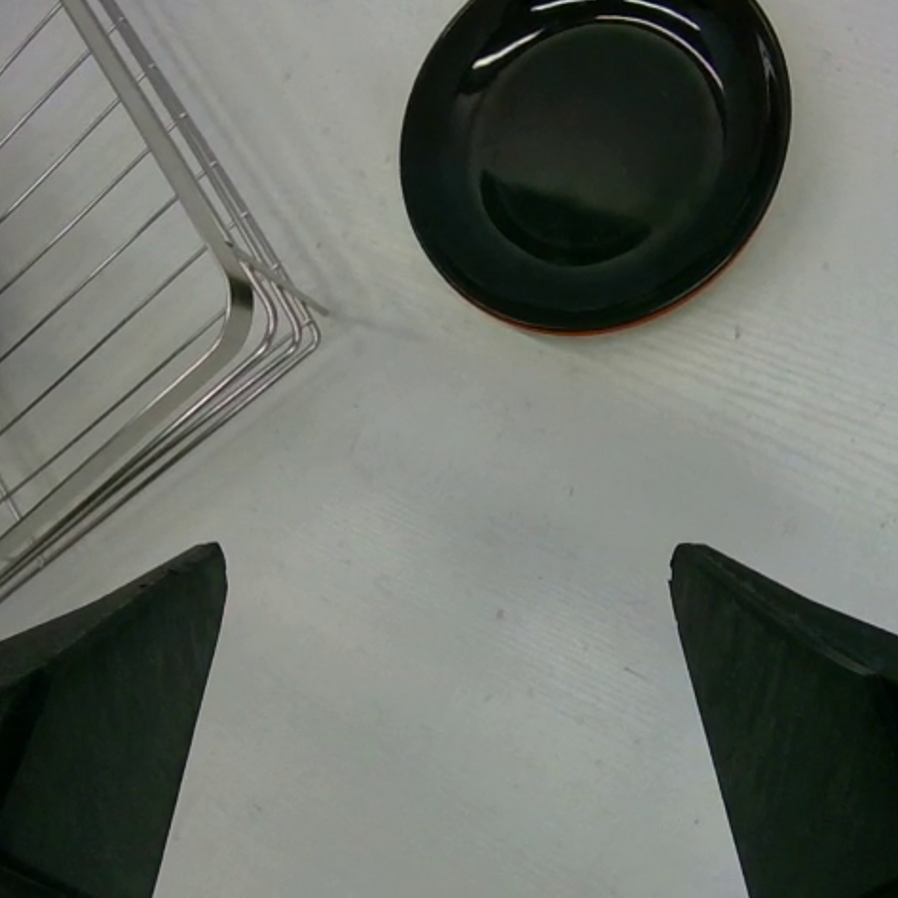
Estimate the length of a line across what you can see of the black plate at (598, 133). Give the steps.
True size ≈ 14.6 cm
Edge pixels: (401, 159), (783, 159)
Size in pixels = 783 - 401 = 382 px
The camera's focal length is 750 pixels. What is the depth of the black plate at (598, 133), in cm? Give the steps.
Distance from the camera = focal length · true size / size in pixels = 750 · 14.6 / 382 = 28.7 cm
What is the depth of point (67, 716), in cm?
8.8
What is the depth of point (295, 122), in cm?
35.4
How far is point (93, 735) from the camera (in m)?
0.10
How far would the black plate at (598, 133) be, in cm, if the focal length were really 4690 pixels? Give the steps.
Distance from the camera = focal length · true size / size in pixels = 4690 · 14.6 / 382 = 179.3 cm
